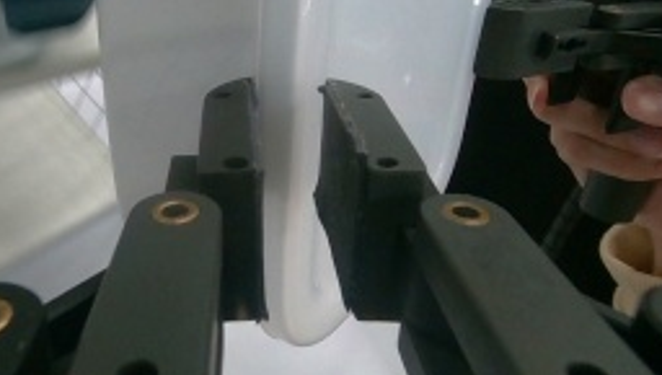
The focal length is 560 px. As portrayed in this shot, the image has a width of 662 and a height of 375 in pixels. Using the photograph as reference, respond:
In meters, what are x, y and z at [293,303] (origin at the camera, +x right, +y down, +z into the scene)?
(-0.010, 0.029, 0.142)

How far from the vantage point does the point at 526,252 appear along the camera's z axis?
74 mm

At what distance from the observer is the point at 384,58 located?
0.567 feet

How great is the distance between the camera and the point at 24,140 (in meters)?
0.417

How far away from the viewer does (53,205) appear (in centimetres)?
40.1

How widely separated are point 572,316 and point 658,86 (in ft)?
0.598

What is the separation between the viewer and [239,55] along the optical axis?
4.77 inches

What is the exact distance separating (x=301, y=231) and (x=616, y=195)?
0.634 ft

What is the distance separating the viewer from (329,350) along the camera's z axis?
50.6cm

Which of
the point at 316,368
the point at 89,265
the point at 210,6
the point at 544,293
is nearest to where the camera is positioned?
the point at 544,293

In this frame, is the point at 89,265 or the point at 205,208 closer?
the point at 205,208

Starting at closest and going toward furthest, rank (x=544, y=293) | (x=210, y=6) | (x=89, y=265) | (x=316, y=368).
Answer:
(x=544, y=293)
(x=210, y=6)
(x=89, y=265)
(x=316, y=368)

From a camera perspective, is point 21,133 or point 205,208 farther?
point 21,133

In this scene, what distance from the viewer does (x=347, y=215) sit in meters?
0.090

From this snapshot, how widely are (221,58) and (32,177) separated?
13.57 inches

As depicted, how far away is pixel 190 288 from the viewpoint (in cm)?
6.1

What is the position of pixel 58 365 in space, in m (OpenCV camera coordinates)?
(-0.031, 0.021, 0.062)

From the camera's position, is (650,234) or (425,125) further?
(650,234)

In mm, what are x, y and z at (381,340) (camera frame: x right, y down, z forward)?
(45, 143, 554)

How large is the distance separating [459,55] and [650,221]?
0.495 ft

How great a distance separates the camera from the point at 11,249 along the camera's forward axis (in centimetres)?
36.1

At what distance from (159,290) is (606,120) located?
23.1 cm
